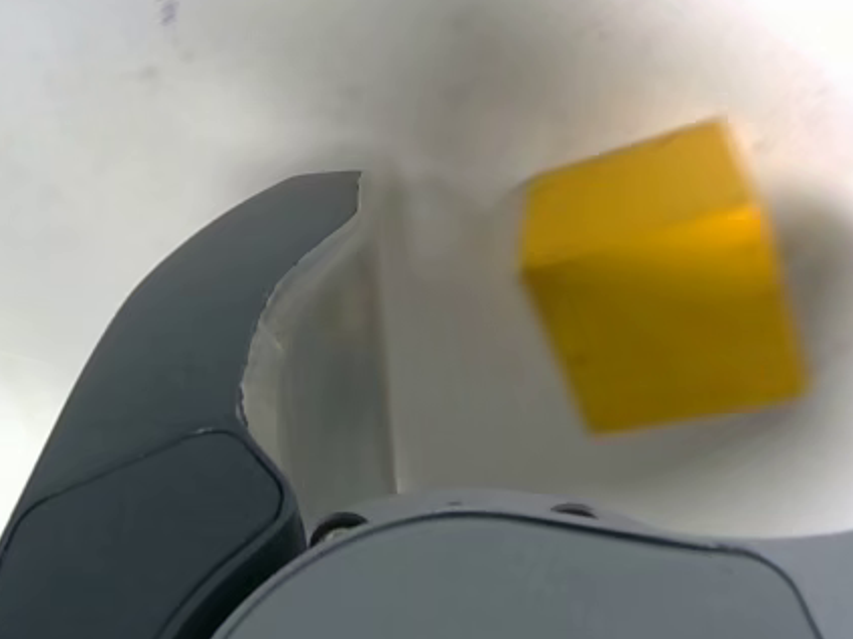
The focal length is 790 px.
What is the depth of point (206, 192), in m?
0.191
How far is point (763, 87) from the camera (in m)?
0.150
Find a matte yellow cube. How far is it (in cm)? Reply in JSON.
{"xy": [648, 257], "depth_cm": 13.4}
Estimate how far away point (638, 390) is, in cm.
14.6
